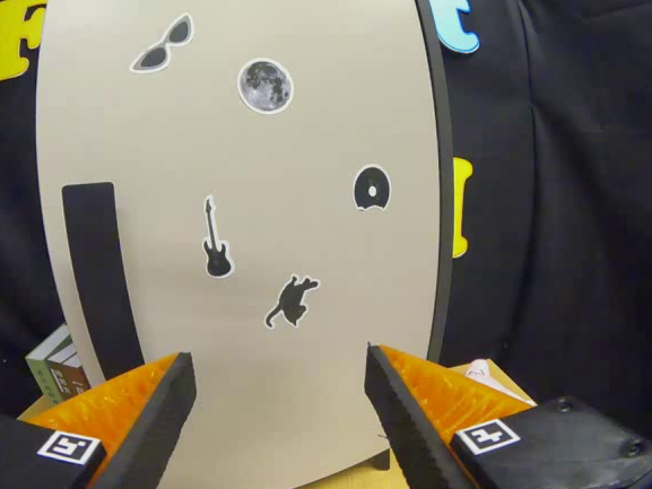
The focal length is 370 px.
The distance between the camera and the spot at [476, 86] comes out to 1063 mm.
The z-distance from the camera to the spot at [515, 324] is 1277 mm.
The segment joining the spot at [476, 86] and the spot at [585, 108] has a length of 396 mm.
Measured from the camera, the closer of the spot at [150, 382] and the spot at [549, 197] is the spot at [150, 382].
